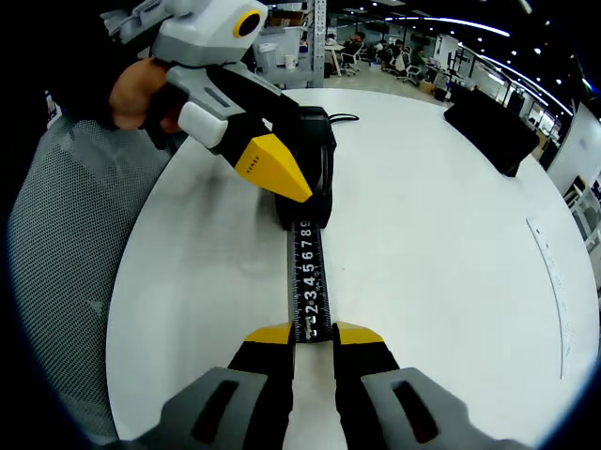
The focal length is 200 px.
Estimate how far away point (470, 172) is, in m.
0.227
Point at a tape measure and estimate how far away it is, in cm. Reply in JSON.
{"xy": [312, 319], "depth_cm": 11.4}
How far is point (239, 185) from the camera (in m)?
0.205
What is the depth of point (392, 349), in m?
0.112
